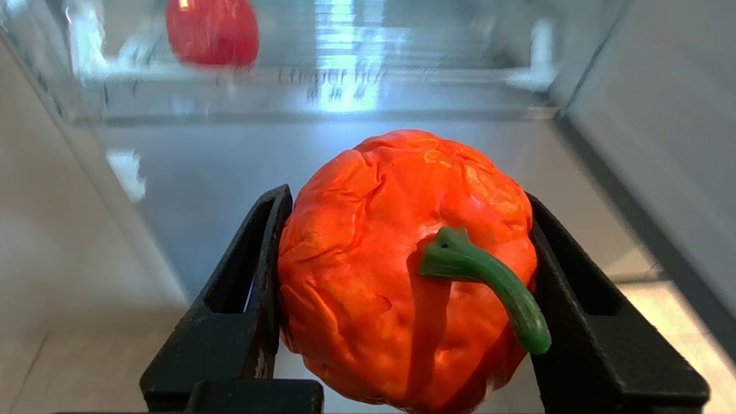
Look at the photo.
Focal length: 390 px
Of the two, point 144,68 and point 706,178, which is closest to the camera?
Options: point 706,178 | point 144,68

point 706,178

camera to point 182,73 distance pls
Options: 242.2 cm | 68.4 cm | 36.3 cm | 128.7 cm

36.3 cm

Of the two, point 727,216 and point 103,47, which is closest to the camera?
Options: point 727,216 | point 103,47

point 727,216

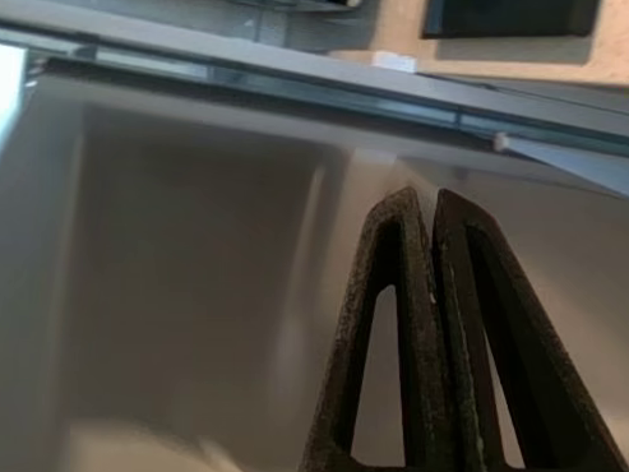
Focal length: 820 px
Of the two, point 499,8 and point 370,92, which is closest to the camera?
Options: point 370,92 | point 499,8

point 499,8

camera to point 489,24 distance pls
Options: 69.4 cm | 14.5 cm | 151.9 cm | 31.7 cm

69.4 cm

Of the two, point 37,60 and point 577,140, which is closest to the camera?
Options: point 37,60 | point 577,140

point 37,60

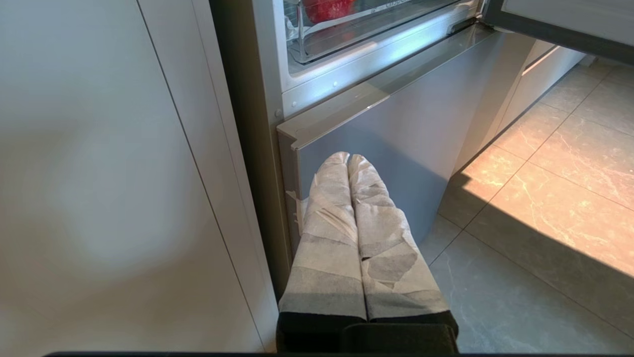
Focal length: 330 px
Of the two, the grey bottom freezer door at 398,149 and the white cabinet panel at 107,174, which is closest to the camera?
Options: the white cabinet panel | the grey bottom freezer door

the white cabinet panel

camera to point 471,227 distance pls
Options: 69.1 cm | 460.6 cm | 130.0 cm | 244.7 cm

130.0 cm

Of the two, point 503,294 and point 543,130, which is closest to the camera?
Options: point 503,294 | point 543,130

point 503,294

